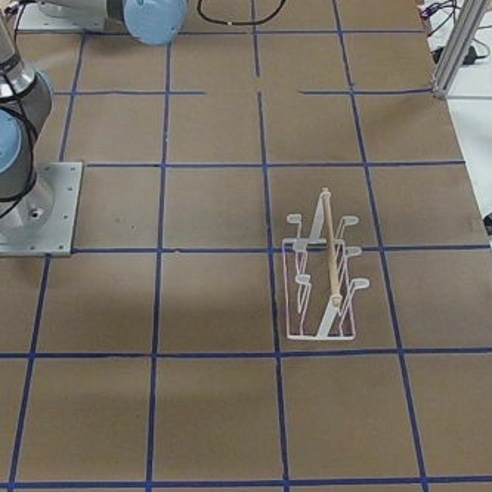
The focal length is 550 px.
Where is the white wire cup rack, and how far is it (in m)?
(319, 293), 1.112 m
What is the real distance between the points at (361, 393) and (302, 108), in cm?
74.8
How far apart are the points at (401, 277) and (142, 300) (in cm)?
54.2
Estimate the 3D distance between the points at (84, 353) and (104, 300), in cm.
11.9
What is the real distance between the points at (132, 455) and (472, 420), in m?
0.618
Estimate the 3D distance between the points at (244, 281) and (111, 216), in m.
0.338
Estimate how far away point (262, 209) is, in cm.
123.1
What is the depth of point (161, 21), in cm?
71.0
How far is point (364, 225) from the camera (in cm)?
120.4
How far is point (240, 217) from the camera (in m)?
1.223
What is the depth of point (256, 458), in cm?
96.3
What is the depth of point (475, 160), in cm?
139.4
